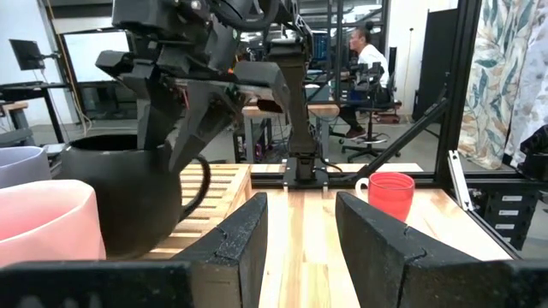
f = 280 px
- Is `depth(the pink mug at 50,230) - depth(the black mug at 134,183)` negative or positive?
- Negative.
- Which edge of the image, right or left, is the pink mug at 50,230 closer to than the gripper is?
- Left.
- From the camera's own point of view, is the pink mug at 50,230 toward its right or left?
- Left.
- If this image were a map with north pointing up, which of the black mug at 134,183 or the pink mug at 50,230 would lie further north?
- The black mug.
- If you ran a tape measure from the lens to each object, which of the black mug at 134,183 or the pink mug at 50,230 would give the larger reading?
- The black mug.
